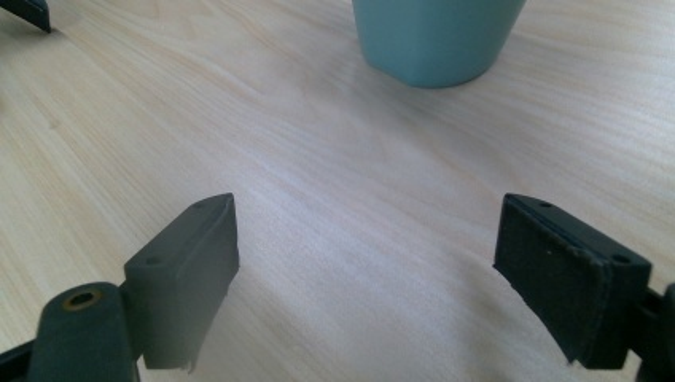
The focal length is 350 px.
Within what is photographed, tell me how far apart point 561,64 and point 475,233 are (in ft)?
0.343

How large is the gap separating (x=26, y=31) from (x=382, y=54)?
0.797 feet

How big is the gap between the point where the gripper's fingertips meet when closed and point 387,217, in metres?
0.023

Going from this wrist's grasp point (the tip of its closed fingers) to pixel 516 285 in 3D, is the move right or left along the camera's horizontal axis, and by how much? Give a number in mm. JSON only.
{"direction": "right", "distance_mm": 39}

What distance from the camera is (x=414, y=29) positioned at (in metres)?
0.140

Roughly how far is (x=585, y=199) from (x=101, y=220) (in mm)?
192

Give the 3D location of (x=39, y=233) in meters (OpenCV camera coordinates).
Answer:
(-0.124, 0.018, 0.143)

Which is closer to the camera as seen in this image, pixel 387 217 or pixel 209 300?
pixel 209 300

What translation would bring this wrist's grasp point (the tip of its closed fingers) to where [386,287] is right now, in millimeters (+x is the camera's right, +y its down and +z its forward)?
(8, 27, 6)

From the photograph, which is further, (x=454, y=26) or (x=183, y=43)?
(x=183, y=43)

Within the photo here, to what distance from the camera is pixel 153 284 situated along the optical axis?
6.3 centimetres

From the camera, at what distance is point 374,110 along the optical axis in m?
0.161

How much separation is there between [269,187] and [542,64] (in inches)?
5.64

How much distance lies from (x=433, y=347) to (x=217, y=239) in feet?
0.243

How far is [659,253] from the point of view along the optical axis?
0.116 metres

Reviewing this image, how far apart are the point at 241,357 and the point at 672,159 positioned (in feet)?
0.576

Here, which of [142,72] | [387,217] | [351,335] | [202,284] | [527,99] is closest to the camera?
[202,284]

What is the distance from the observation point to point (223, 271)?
0.088 metres

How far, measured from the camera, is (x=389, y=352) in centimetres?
10.8

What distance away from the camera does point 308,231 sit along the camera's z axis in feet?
0.434

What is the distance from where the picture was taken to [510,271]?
10.1cm

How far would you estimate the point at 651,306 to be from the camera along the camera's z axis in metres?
0.063

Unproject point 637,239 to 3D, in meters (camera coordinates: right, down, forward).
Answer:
(0.104, 0.017, 0.119)

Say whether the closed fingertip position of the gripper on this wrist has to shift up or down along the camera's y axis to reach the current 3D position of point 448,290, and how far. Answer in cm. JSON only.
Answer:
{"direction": "down", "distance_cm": 2.7}

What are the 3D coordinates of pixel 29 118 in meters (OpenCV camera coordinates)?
(-0.163, -0.038, 0.182)

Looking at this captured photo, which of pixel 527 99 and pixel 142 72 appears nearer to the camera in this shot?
pixel 527 99

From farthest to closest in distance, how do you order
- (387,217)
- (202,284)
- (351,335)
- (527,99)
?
(527,99) > (387,217) > (351,335) > (202,284)
